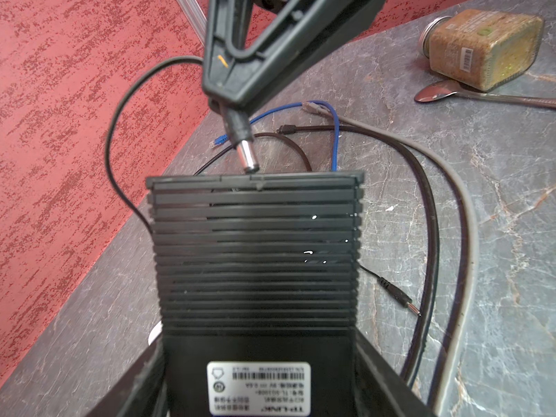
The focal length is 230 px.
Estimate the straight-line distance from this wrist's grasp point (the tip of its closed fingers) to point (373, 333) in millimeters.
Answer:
132

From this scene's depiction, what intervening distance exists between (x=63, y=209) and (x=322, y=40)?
1.854 feet

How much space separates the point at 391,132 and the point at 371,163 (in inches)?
1.83

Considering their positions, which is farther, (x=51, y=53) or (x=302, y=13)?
(x=51, y=53)

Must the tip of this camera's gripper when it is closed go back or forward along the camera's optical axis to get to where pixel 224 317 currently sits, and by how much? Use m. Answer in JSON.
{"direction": "back", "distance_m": 0.025}

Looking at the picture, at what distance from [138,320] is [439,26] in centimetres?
52.1

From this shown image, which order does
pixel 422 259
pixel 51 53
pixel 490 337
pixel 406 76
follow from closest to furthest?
pixel 490 337, pixel 422 259, pixel 406 76, pixel 51 53

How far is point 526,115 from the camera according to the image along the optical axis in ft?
0.79

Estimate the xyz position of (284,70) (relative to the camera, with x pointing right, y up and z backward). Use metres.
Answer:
(0.002, 0.046, -0.083)

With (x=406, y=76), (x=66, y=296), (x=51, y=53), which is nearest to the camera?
(x=406, y=76)

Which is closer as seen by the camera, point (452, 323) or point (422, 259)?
point (452, 323)

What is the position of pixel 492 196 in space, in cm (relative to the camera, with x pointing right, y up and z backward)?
(17.6, 0.9, -21.1)

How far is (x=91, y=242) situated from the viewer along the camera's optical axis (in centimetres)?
47.6

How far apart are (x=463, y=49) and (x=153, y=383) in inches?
14.44

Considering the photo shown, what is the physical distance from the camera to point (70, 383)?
0.977 feet

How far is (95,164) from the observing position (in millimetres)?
471

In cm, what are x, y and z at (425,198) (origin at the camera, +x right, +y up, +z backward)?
(13.8, 0.9, -23.5)

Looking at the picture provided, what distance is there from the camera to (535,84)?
0.831 feet

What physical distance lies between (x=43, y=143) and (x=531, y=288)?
0.67 meters

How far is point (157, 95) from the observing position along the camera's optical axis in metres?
0.57

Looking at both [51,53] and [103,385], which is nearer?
[103,385]

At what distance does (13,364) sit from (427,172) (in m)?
0.72

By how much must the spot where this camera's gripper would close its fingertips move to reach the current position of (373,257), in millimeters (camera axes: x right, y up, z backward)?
(95, 8, -130)

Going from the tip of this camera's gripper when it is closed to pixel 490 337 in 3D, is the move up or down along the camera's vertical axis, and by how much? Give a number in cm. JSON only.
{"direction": "down", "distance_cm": 2.7}

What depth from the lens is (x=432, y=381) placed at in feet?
0.53

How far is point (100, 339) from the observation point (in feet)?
1.05

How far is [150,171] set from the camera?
567mm
